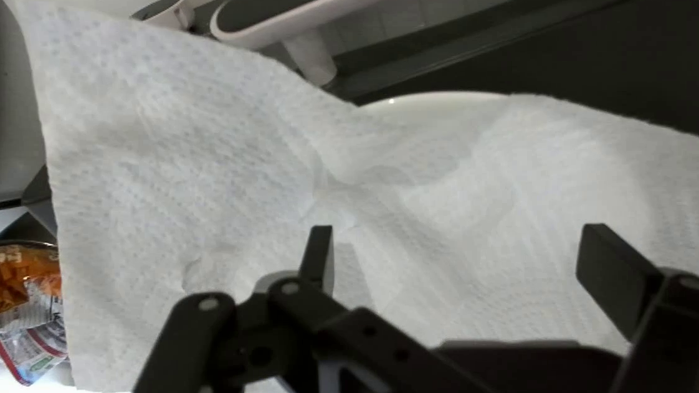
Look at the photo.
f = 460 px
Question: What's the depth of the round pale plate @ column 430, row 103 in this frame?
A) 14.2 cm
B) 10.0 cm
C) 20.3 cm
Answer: A

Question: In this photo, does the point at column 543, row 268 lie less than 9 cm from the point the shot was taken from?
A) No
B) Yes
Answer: A

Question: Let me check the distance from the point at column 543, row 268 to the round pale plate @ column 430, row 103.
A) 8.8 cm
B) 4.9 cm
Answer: A

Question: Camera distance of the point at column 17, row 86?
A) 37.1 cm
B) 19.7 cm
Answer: A

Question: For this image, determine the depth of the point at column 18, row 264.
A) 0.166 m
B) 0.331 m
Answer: B

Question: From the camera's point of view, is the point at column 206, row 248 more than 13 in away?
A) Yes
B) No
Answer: B

